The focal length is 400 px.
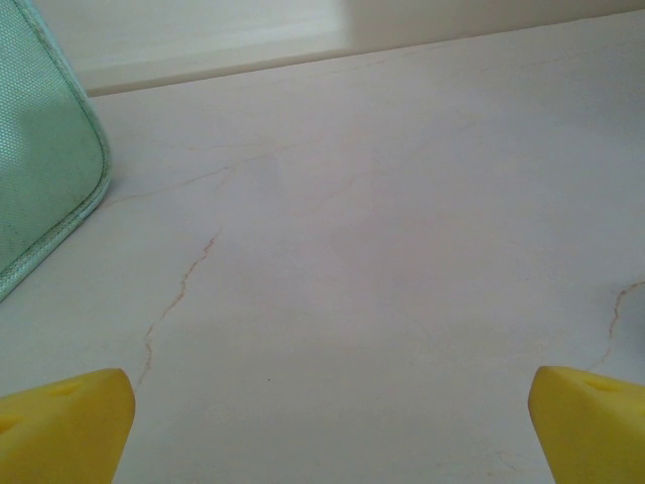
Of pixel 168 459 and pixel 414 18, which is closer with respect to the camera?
pixel 168 459

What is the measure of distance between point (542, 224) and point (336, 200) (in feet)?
0.378

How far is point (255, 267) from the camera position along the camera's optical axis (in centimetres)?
21.5

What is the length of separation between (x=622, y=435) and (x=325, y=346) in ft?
0.407

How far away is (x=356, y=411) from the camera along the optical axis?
0.516 ft

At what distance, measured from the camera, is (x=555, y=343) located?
0.540 ft

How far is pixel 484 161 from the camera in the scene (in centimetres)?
25.0

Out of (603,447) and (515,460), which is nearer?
(603,447)

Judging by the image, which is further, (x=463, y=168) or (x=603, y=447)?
(x=463, y=168)

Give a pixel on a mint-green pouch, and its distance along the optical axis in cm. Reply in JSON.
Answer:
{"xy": [41, 170], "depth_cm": 22.3}

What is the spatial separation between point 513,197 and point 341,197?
0.100 meters

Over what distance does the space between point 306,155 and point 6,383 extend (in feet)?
0.692

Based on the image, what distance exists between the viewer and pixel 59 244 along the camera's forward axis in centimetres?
24.7

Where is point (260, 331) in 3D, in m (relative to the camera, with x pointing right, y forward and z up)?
(-0.030, 0.188, -0.042)

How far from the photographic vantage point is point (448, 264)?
0.200m

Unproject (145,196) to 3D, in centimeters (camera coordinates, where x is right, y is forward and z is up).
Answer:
(-12.3, 27.3, 3.1)

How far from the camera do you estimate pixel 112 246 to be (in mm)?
241

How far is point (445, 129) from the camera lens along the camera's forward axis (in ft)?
0.920
